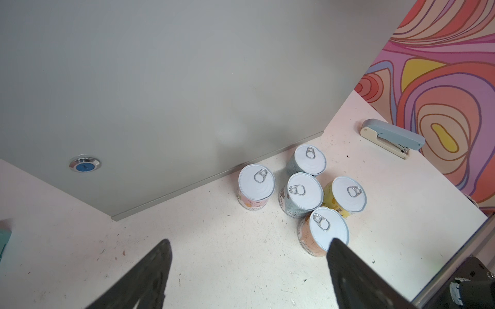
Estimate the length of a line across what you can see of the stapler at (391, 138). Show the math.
Real span ~ 6.7 cm
Edge pixels: (387, 149), (396, 126)
Apparent span = sqrt((396 - 387)**2 + (149 - 126)**2) = 25 px
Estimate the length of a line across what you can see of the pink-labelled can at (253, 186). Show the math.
Real span ~ 7.0 cm
Edge pixels: (238, 185), (274, 189)
Apparent span = sqrt((274 - 238)**2 + (189 - 185)**2) = 36 px
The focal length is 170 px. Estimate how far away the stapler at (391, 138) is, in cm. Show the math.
Distance from the camera = focal length * real span / apparent span = 170 * 6.7 / 25 = 45.6 cm
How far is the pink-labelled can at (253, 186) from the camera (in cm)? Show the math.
Distance from the camera = focal length * real span / apparent span = 170 * 7.0 / 36 = 33.1 cm
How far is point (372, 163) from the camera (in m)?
0.487
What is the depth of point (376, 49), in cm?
30.9
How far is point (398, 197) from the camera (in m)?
0.441
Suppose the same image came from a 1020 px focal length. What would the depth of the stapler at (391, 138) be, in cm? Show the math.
Distance from the camera = focal length * real span / apparent span = 1020 * 6.7 / 25 = 273.4 cm
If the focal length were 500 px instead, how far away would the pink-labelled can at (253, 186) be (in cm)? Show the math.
Distance from the camera = focal length * real span / apparent span = 500 * 7.0 / 36 = 97.2 cm
